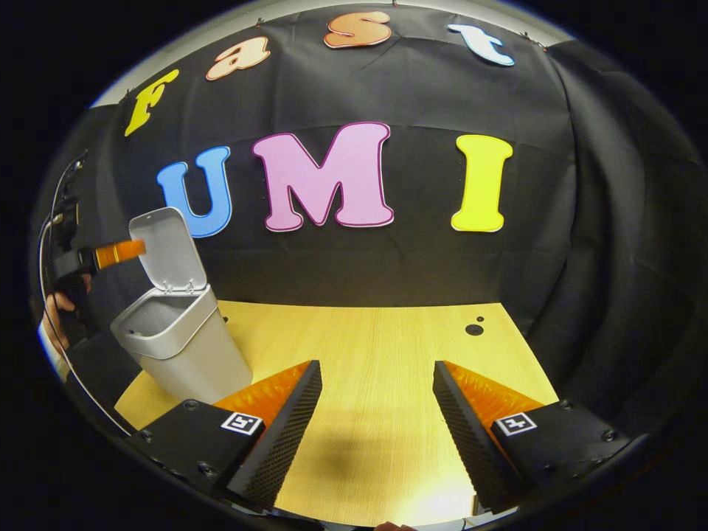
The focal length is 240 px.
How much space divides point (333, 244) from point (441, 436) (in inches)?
23.92

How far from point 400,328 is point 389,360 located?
5.58 inches

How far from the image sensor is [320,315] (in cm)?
76.4

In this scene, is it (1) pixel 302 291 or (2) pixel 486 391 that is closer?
(2) pixel 486 391

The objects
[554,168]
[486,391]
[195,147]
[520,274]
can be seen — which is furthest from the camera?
[520,274]

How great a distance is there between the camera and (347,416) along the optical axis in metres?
0.39

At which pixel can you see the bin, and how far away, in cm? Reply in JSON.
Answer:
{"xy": [186, 346], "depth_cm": 30.8}

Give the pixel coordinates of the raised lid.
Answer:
(168, 247)

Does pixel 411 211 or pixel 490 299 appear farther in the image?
pixel 490 299

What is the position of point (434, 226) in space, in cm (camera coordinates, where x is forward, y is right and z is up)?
(60.9, 21.9, 12.1)

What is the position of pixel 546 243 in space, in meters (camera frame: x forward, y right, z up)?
(0.571, 0.619, 0.088)

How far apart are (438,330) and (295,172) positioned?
2.119 feet

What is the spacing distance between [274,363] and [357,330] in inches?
10.48

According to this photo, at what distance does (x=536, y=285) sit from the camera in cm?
65.5

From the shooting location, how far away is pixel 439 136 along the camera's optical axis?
0.48 m

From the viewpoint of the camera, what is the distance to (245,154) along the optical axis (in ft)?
1.79

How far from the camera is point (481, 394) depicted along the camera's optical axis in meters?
0.09

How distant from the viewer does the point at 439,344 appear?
0.58 metres

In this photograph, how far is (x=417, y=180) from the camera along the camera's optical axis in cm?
55.1

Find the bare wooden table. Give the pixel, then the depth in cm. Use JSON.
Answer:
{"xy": [374, 339], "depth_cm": 63.2}
